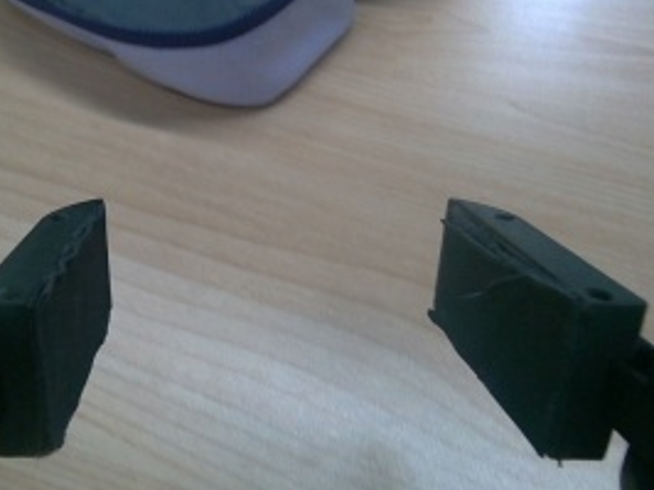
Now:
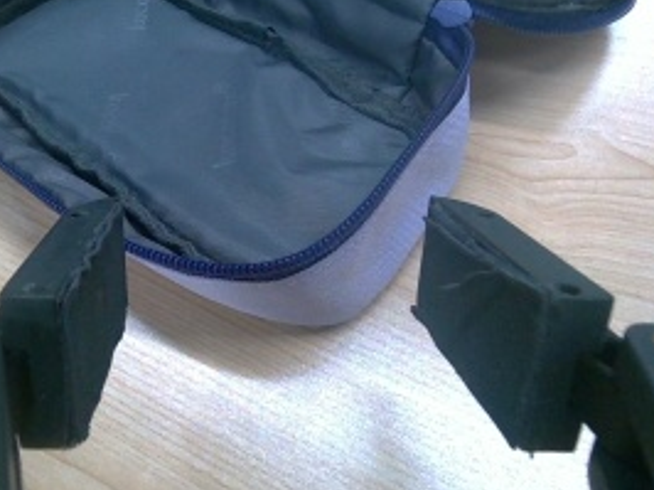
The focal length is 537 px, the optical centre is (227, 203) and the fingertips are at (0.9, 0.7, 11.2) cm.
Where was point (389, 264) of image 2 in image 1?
[296, 65]
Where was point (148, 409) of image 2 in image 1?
[129, 157]
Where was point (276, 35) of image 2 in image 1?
out of view
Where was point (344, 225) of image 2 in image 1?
[256, 12]
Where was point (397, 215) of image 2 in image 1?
[298, 27]
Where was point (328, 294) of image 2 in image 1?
[251, 69]
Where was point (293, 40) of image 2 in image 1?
out of view
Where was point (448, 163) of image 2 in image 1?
[337, 8]
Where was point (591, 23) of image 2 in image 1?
out of view
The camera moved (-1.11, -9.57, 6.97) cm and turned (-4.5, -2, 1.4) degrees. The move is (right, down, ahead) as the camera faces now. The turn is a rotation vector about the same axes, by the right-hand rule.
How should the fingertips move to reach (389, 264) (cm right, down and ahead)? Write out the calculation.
Same point in image 1: (296, 65)
Lens distortion: small
Without the rotation = (296, 65) rotated by (4.5, 2, -1.4) degrees = (313, 16)
Parallax in y = 16 - 264 = -248 px
Pixels from centre = 16 - 203 = -187 px
Depth = (focal length · move down - pixels from centre · move ahead) / parallax = (537 · (-9.57) - (-187) · 6.97) / (-248) = (-5139.09 - (-1303.39)) / (-248) = -3835.7 / (-248) = 15.5 cm
Right of the camera = (x - centre x) · depth / focal length = (389 - 227) · 15.5 / 537 = 4.7 cm
Down from the camera = (y - centre y) · depth / focal length = (264 - 203) · 15.5 / 537 = 1.8 cm
Offset = (right, down, depth) - fingertips = (4.7, 1.8, 15.5) - (0.9, 0.7, 11.2) = (3.8, 1.1, 4.3) cm
Is that point where the fingertips would close? no
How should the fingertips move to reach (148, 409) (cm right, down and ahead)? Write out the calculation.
Same point in image 1: (129, 157)
Lens distortion: small
Without the rotation = (129, 157) rotated by (4.5, 2, -1.4) degrees = (146, 117)
Parallax in y = 117 - 409 = -292 px
Pixels from centre = 117 - 203 = -86 px
Depth = (focal length · move down - pixels from centre · move ahead) / parallax = (537 · (-9.57) - (-86) · 6.97) / (-292) = (-5139.09 - (-599.42)) / (-292) = -4539.67 / (-292) = 15.5 cm
Right of the camera = (x - centre x) · depth / focal length = (148 - 227) · 15.5 / 537 = -2.3 cm
Down from the camera = (y - centre y) · depth / focal length = (409 - 203) · 15.5 / 537 = 5.9 cm
Offset = (right, down, depth) - fingertips = (-2.3, 5.9, 15.5) - (0.9, 0.7, 11.2) = (-3.2, 5.2, 4.3) cm
Is that point where the fingertips would close? no
